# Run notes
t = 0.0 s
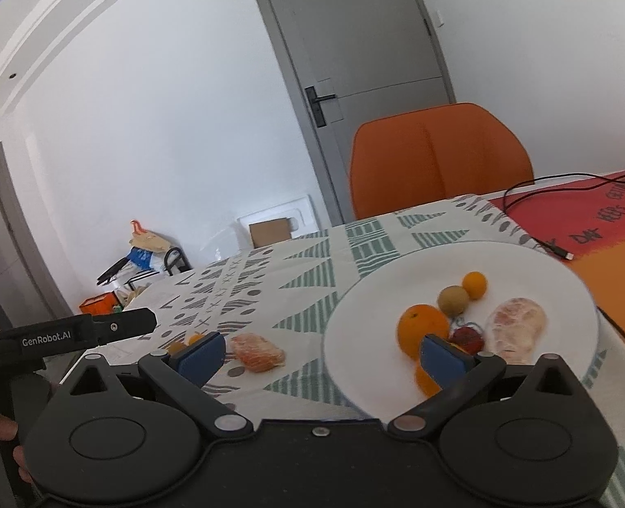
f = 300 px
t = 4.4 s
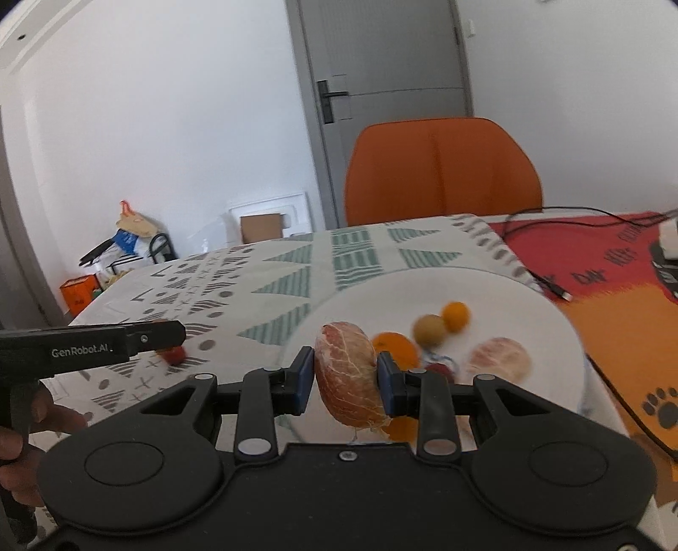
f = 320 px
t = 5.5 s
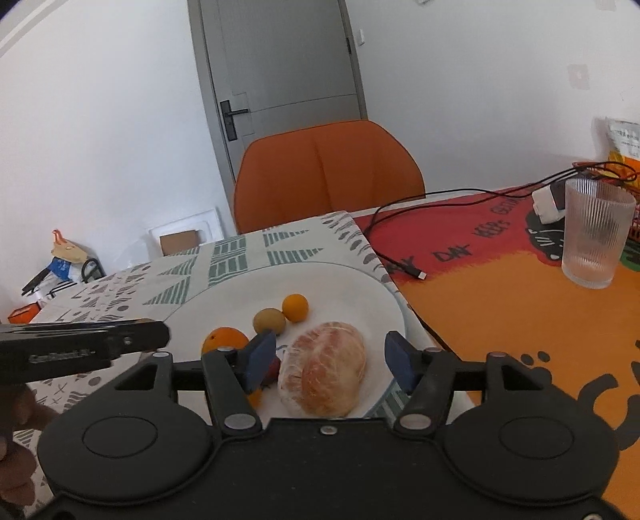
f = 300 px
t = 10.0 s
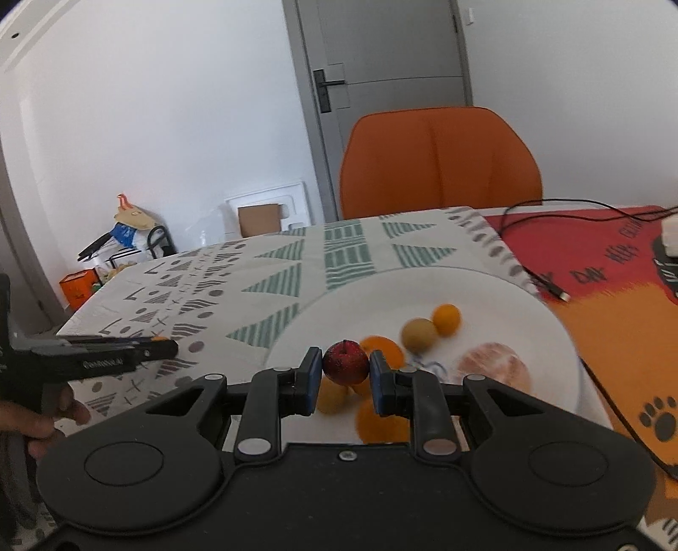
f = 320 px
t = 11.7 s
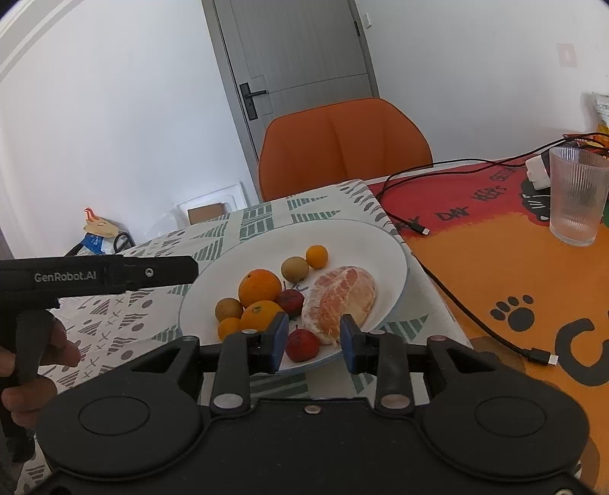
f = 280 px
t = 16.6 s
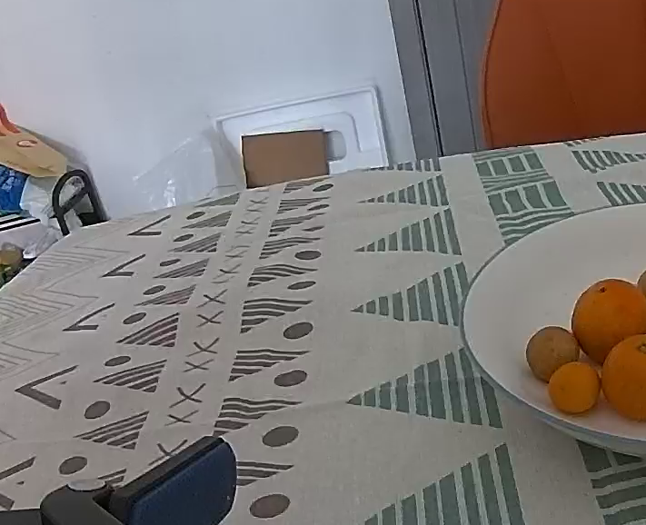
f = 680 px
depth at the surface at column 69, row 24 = 183 cm
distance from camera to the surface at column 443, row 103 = 177 cm
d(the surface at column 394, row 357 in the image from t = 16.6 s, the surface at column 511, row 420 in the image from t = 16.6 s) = 8 cm
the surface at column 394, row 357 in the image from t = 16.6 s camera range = 36 cm
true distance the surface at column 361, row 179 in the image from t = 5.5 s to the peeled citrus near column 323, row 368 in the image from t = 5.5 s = 65 cm
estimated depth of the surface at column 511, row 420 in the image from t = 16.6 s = 30 cm
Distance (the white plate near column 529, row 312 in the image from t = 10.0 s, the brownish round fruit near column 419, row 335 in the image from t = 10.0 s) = 8 cm
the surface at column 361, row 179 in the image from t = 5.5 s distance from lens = 75 cm
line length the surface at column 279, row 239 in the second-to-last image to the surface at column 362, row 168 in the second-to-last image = 53 cm
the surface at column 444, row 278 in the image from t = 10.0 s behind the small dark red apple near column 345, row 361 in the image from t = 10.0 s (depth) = 14 cm
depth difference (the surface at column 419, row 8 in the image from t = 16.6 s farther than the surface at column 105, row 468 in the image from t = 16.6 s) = 132 cm
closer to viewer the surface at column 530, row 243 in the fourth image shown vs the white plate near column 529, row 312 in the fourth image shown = The white plate near column 529, row 312 in the fourth image shown
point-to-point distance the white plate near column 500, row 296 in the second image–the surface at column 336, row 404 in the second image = 18 cm
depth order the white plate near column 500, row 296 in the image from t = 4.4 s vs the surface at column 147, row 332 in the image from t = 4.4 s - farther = The white plate near column 500, row 296 in the image from t = 4.4 s
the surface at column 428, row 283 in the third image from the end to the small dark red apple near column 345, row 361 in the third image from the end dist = 16 cm
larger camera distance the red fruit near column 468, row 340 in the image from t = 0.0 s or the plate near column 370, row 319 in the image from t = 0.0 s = The plate
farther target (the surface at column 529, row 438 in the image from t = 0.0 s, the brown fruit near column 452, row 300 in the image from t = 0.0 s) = The brown fruit near column 452, row 300 in the image from t = 0.0 s
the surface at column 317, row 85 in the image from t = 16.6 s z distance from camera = 181 cm
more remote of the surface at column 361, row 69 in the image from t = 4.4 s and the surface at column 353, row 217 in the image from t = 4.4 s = The surface at column 361, row 69 in the image from t = 4.4 s
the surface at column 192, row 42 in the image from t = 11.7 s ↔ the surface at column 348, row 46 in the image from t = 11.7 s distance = 94 cm
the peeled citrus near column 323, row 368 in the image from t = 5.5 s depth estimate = 17 cm
